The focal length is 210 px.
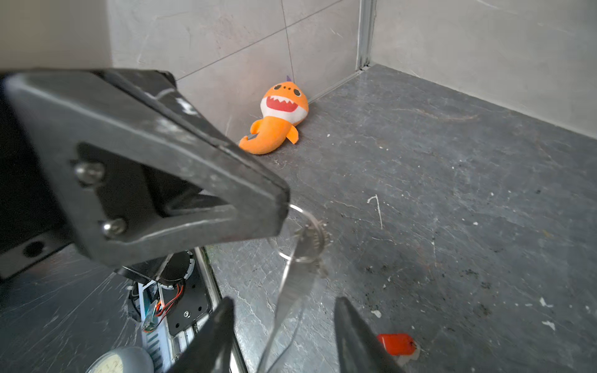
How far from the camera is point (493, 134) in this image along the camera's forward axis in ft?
1.428

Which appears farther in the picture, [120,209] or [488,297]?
[488,297]

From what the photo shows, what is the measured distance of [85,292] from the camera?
1.355 ft

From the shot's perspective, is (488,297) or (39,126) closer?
(39,126)

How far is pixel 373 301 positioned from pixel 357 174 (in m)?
0.232

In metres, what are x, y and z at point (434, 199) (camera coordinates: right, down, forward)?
(0.272, 0.022, 0.379)

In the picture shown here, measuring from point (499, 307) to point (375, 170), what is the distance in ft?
0.866

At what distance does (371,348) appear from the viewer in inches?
2.49

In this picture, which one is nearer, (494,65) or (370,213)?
(370,213)

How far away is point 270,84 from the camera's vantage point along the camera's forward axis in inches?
24.83

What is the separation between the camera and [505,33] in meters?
0.436

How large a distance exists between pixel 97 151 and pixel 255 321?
1.087 ft

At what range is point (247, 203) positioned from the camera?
0.063 metres

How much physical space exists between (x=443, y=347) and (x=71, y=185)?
38.5cm

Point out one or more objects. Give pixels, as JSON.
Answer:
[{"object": "keyring", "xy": [302, 238]}]

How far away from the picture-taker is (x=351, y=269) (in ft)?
1.114

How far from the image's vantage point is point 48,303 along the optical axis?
16.34 inches

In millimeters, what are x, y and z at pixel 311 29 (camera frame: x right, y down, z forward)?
(76, -427, 606)
